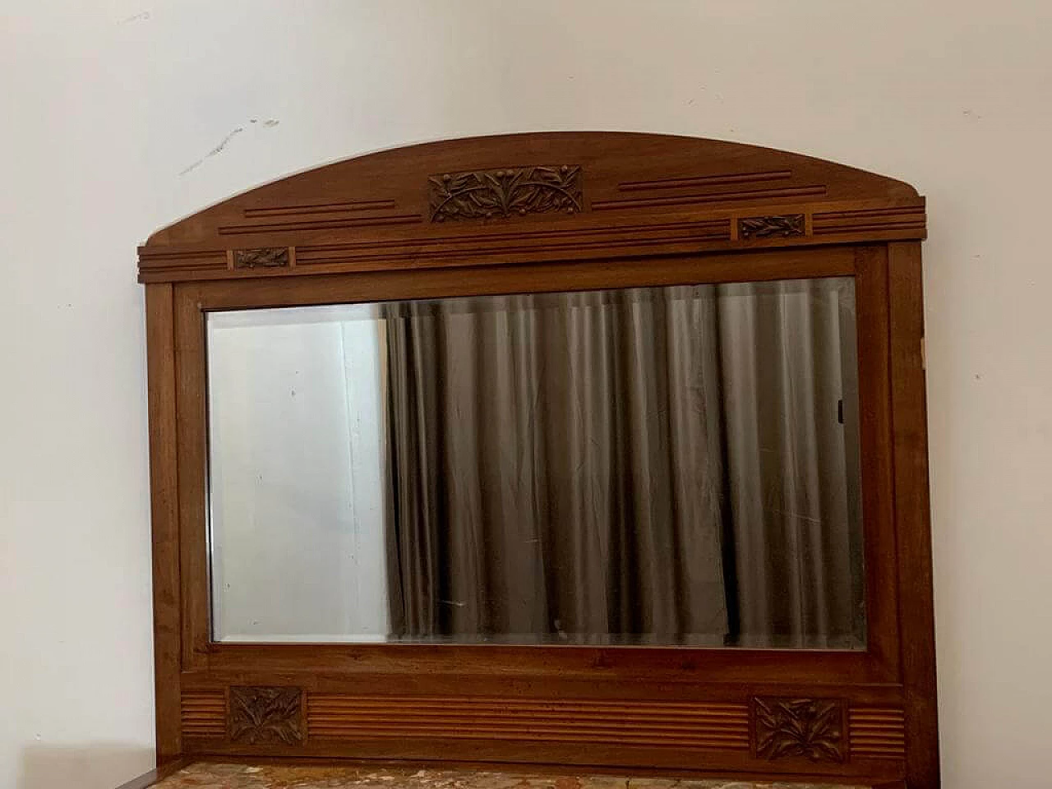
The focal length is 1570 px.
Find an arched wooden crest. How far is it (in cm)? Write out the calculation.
Position in the image: (533, 205)
Edges: (139, 252), (912, 190)
Size in pixels = sqrt((912 - 139)^2 + (252 - 190)^2) = 775 px
Real size ≈ 108.5 cm
Depth = focal length * real size / size in pixels = 1570 * 108.5 / 775 = 219.8 cm
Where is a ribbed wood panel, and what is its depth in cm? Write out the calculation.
Position in the image: (528, 722)
Edges: (307, 716), (746, 728)
Size in pixels = sqrt((746 - 307)^2 + (728 - 716)^2) = 439 px
Real size ≈ 60.9 cm
Depth = focal length * real size / size in pixels = 1570 * 60.9 / 439 = 217.8 cm
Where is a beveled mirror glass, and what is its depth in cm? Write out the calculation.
Position in the image: (543, 467)
Edges: (211, 477), (853, 462)
Size in pixels = sqrt((853 - 211)^2 + (477 - 462)^2) = 642 px
Real size ≈ 89.7 cm
Depth = focal length * real size / size in pixels = 1570 * 89.7 / 642 = 219.4 cm
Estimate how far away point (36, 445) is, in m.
2.336
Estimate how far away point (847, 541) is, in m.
2.128
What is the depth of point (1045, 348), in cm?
211.7
